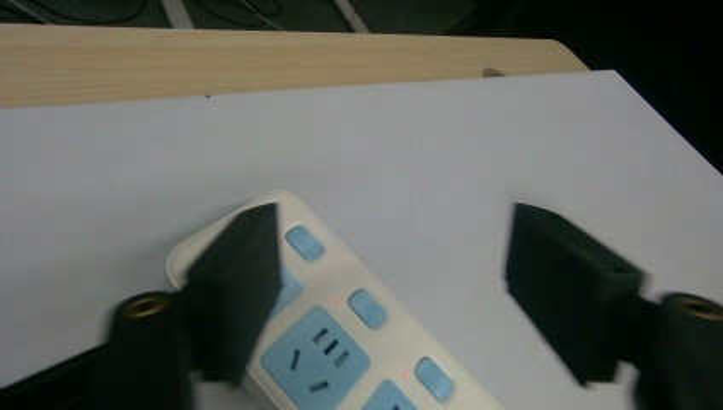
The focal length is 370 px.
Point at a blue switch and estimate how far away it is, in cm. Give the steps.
Position in the image: (365, 306)
Endpoints: (352, 294), (382, 324)
Apparent size = √((382 - 352)² + (324 - 294)²) = 42 px
Physical size ≈ 1.9 cm
Depth = focal length · physical size / apparent size = 370 · 1.9 / 42 = 16.7 cm
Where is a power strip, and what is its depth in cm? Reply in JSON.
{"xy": [347, 354], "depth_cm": 15.4}
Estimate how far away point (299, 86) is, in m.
0.31
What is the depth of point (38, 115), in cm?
19.1
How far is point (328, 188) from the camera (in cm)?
23.5
